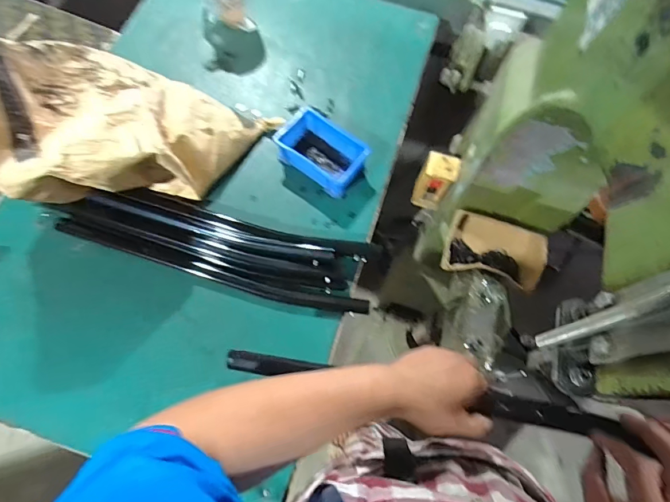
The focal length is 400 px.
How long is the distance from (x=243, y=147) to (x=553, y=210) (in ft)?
1.718

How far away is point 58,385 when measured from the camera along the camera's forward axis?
1.893 ft

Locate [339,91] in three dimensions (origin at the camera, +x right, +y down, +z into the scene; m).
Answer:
(0.009, -0.317, 0.804)

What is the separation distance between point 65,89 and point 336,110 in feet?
1.461

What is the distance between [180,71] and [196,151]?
26.2 centimetres

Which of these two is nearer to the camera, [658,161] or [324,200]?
[658,161]

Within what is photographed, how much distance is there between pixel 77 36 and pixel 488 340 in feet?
3.178

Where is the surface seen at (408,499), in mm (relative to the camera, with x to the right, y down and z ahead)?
(48, 161, 261)

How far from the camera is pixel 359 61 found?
0.833m

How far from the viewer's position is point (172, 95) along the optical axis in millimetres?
694

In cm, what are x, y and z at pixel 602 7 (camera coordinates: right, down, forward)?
(25.4, -23.2, 38.3)

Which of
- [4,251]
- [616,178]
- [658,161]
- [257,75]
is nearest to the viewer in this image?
[658,161]

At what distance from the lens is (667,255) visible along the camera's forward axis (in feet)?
0.715

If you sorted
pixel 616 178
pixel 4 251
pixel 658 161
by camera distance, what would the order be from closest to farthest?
1. pixel 658 161
2. pixel 616 178
3. pixel 4 251

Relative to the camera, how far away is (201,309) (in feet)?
2.084

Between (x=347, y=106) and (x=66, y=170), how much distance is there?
0.486m

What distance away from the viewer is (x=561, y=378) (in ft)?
0.937

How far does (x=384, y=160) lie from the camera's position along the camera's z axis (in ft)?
2.460

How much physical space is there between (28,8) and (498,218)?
1.026 m

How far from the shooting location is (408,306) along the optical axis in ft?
4.310

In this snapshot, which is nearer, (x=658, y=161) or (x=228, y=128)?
(x=658, y=161)

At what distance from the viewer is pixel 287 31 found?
877mm

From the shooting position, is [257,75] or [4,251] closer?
[4,251]
